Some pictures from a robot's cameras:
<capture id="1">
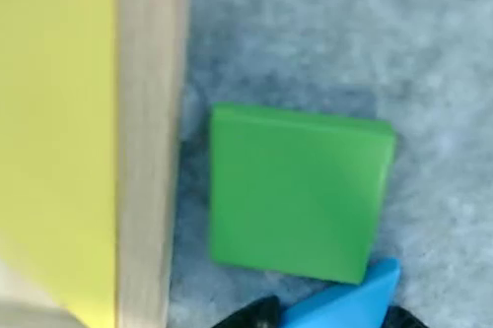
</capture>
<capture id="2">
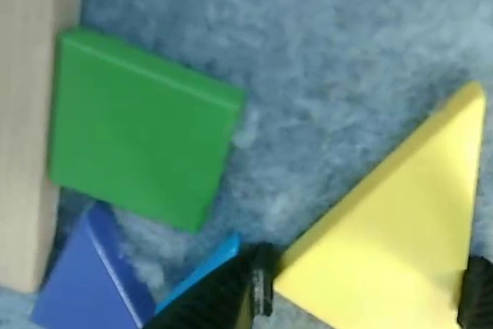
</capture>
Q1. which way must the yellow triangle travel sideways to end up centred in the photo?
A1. left

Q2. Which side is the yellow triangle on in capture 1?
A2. left

